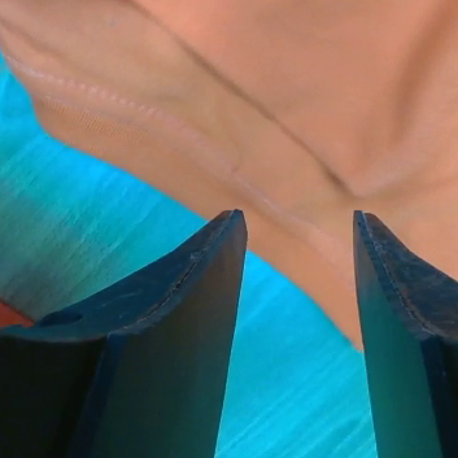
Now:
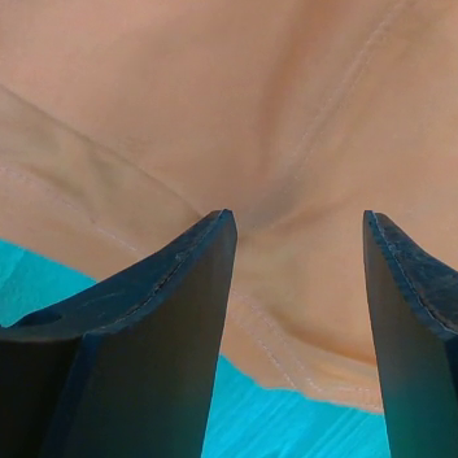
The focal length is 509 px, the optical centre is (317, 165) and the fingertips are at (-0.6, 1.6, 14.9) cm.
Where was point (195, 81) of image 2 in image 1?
[346, 48]
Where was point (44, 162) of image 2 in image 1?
[198, 112]
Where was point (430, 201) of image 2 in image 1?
out of view
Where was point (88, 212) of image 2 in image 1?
[231, 161]
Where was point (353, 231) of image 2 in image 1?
out of view
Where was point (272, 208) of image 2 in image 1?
[395, 175]
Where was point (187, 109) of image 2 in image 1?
[335, 74]
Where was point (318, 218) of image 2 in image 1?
[433, 188]
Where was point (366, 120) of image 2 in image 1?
out of view
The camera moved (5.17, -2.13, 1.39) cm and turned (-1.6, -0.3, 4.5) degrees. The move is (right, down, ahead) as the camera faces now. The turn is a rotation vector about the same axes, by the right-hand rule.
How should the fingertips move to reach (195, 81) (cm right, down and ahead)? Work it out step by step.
Match in image 1: (346, 48)
Lens distortion: small
With the camera's turn undone = (346, 48) rotated by (1.6, 0.3, -4.5) degrees = (339, 31)
Shift in x = 339 - 195 = 144 px
Pixels from centre = 339 - 317 = 22 px
Depth = (focal length * move right - pixels from centre * move ahead) / shift = (509 * 5.17 - 22 * 1.39) / 144 = (2631.53 - 30.58) / 144 = 2600.95 / 144 = 18.1 cm
Right of the camera = (x - centre x) * depth / focal length = (195 - 317) * 18.1 / 509 = -4.3 cm
Down from the camera = (y - centre y) * depth / focal length = (81 - 165) * 18.1 / 509 = -3.0 cm
Offset = (right, down, depth) - fingertips = (-4.3, -3.0, 18.1) - (-0.6, 1.6, 14.9) = (-3.7, -4.6, 3.2) cm
Between the fingers? no
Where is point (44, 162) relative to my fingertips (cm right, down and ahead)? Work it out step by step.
Match in image 1: (198, 112)
Lens distortion: small
With the camera's turn undone = (198, 112) rotated by (1.6, 0.3, -4.5) degrees = (196, 107)
Shift in x = 196 - 44 = 152 px
Pixels from centre = 196 - 317 = -121 px
Depth = (focal length * move right - pixels from centre * move ahead) / shift = (509 * 5.17 - (-121) * 1.39) / 152 = (2631.53 - (-168.19)) / 152 = 2799.72 / 152 = 18.4 cm
Right of the camera = (x - centre x) * depth / focal length = (44 - 317) * 18.4 / 509 = -9.9 cm
Down from the camera = (y - centre y) * depth / focal length = (162 - 165) * 18.4 / 509 = -0.1 cm
Offset = (right, down, depth) - fingertips = (-9.9, -0.1, 18.4) - (-0.6, 1.6, 14.9) = (-9.3, -1.7, 3.5) cm
Between the fingers? no
